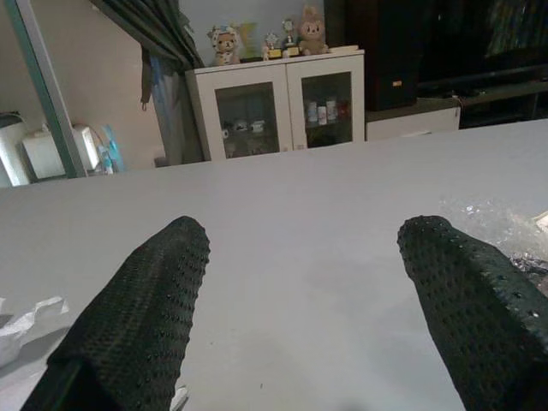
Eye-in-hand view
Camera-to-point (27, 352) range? 0.246 m
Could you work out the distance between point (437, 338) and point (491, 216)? 0.176 m
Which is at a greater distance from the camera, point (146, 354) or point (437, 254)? point (437, 254)
